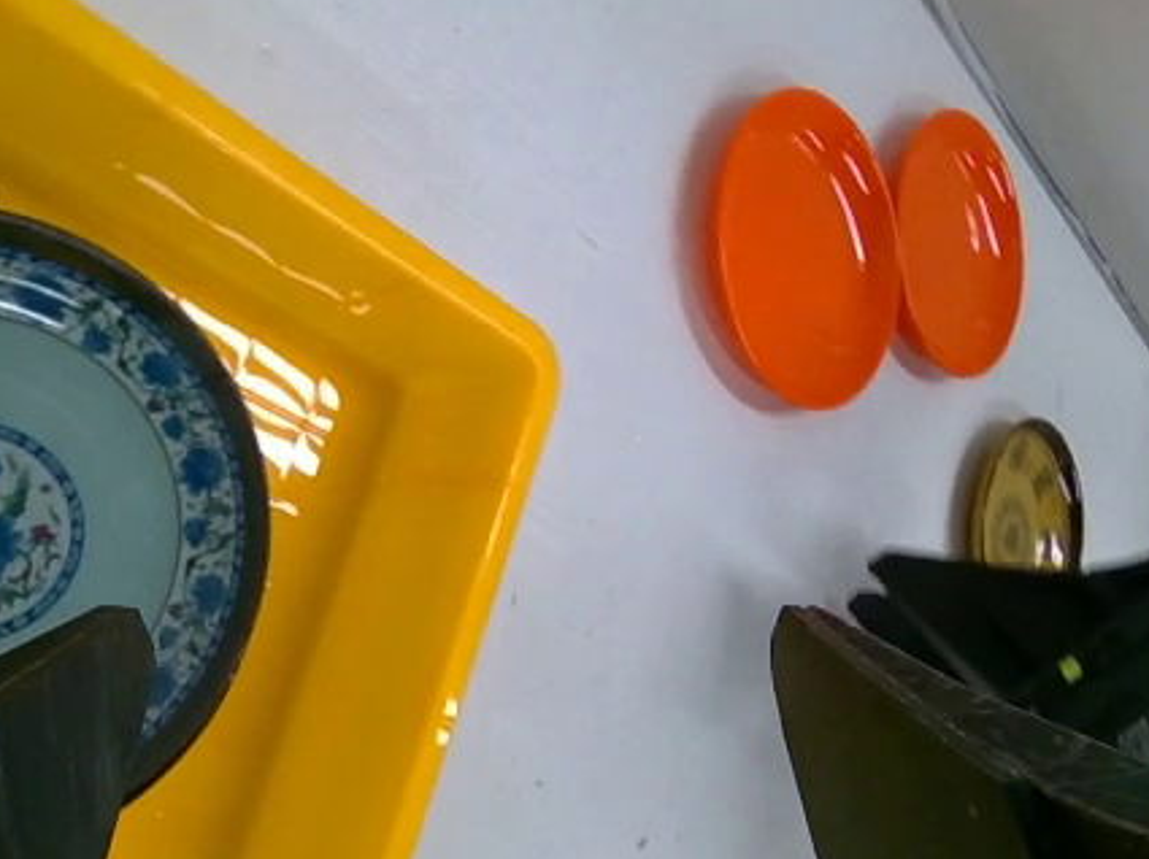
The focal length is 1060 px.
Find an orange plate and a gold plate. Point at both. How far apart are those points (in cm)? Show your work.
Orange plate: pixel (804, 233), depth ≈ 50.9 cm
Gold plate: pixel (1025, 511), depth ≈ 67.8 cm
Offset in the image plane ≈ 23.5 cm
Depth offset = 67.8 − 50.9 = 16.9 cm
Distance = √(offset in the image plane² + depth offset²) = √(23.5² + 16.9²) = 28.9 cm
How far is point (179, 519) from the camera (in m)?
0.28
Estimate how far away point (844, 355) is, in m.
0.53
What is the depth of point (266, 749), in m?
0.33
